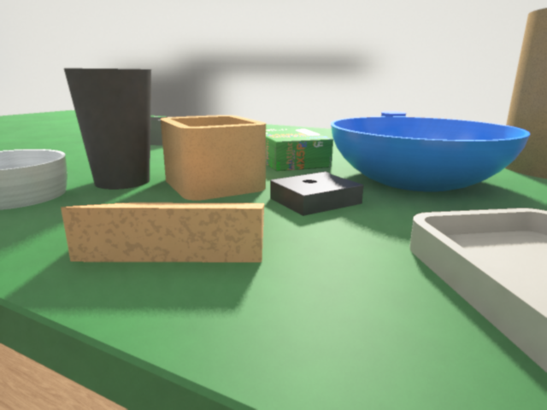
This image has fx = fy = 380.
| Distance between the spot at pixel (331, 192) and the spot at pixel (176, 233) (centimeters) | 13.8 cm |
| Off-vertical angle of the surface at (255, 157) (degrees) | 0° |
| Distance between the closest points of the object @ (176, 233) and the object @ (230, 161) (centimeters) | 0.8 cm |
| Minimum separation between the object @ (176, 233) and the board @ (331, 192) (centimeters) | 1.1 cm |
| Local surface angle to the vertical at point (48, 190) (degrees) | 11° |
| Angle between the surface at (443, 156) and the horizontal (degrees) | 69° |
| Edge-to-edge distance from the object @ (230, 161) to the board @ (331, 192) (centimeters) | 2.3 cm |
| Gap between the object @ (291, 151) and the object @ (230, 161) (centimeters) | 4.0 cm |
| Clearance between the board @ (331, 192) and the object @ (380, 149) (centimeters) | 2.5 cm |
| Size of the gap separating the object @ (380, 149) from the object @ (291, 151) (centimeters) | 1.3 cm |
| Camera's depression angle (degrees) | 19° |
